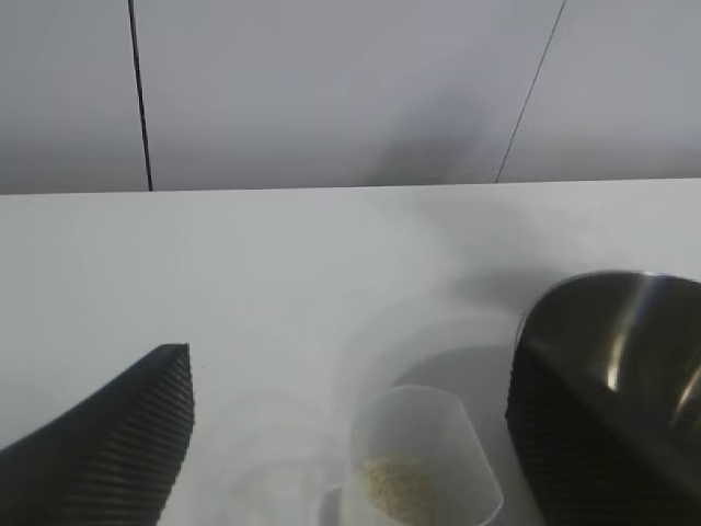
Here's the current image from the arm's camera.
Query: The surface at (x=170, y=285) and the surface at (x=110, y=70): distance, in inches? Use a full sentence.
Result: The surface at (x=110, y=70) lies at a distance from the surface at (x=170, y=285) of about 8.6 in.
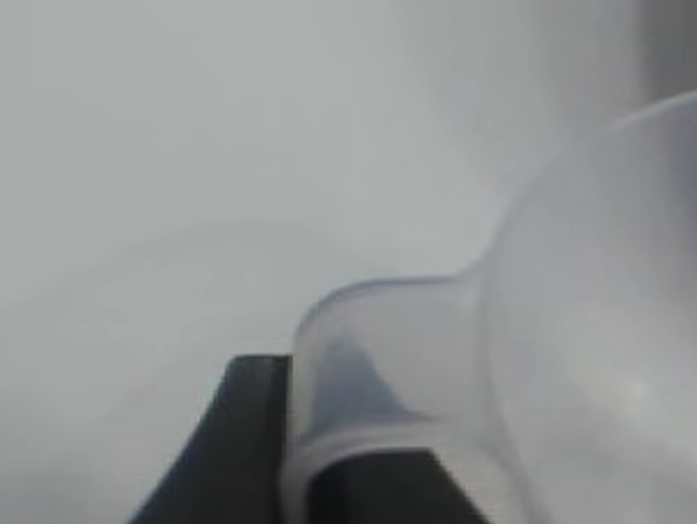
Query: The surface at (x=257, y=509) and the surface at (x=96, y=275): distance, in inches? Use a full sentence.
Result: The surface at (x=96, y=275) lies at a distance from the surface at (x=257, y=509) of about 4.6 in.
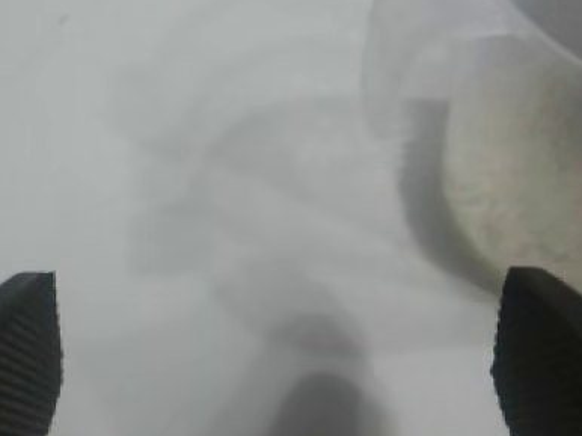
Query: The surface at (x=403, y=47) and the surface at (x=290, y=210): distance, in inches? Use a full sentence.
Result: The surface at (x=290, y=210) lies at a distance from the surface at (x=403, y=47) of about 2.4 in.
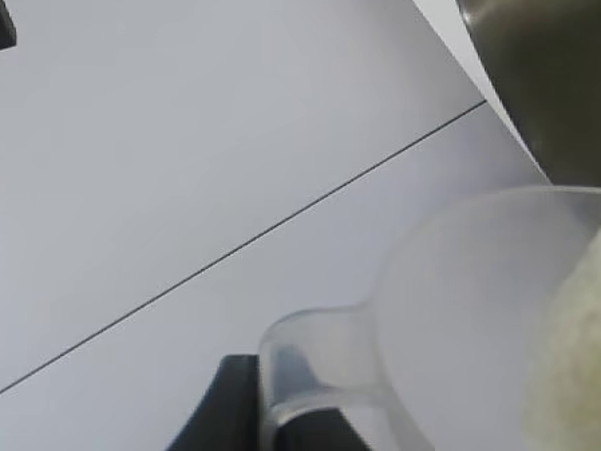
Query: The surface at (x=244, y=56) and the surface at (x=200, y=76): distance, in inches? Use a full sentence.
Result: The surface at (x=200, y=76) lies at a distance from the surface at (x=244, y=56) of about 1.5 in.
